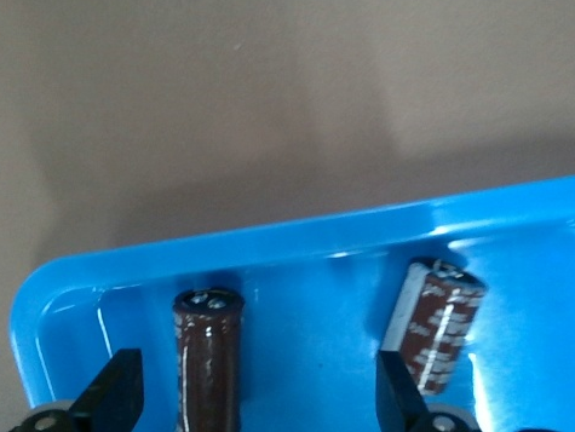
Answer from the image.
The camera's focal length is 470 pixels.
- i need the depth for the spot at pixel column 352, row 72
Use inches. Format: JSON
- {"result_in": 7.2}
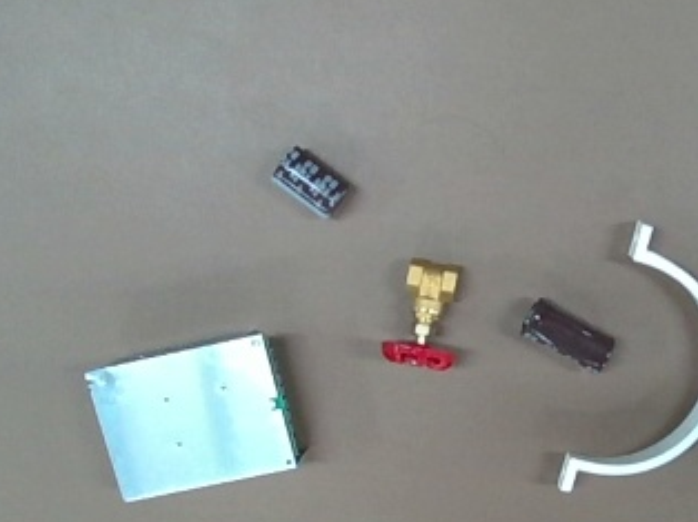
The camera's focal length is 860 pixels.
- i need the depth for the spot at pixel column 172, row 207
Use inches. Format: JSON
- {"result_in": 25.1}
